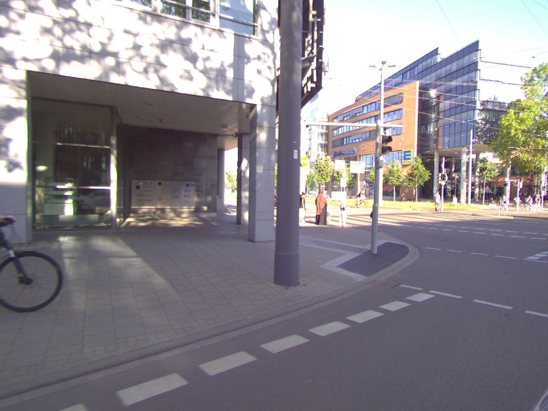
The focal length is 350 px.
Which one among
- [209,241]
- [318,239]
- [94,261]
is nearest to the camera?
[94,261]

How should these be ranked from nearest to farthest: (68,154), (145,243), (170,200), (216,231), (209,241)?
(145,243) → (209,241) → (216,231) → (68,154) → (170,200)

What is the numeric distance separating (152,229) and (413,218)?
1674 centimetres

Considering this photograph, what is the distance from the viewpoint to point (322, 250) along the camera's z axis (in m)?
9.22

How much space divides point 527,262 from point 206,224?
1059cm

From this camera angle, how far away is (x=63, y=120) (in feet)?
43.7

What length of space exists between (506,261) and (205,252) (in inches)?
285

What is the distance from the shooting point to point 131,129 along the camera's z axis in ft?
56.8

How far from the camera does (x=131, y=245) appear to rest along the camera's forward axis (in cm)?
853

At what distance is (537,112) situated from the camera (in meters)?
48.1

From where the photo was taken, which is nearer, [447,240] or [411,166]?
[447,240]

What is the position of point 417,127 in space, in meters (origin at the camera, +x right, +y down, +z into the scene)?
(29.14, -15.21, 69.65)

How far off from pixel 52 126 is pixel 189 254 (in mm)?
11094

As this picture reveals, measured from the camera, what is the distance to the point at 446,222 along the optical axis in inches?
745

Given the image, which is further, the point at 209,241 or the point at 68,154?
the point at 68,154

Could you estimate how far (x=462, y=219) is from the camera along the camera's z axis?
21.1 meters

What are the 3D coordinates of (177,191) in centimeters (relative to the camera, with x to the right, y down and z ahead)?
(-498, -71, 1829)

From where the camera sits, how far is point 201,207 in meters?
18.9

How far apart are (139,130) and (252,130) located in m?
9.45

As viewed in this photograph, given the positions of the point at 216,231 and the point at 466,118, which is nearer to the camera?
the point at 216,231

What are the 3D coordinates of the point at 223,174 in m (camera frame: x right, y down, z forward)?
(-3.53, -2.12, 24.89)

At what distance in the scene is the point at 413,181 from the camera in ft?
227

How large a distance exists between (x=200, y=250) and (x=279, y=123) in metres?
3.88
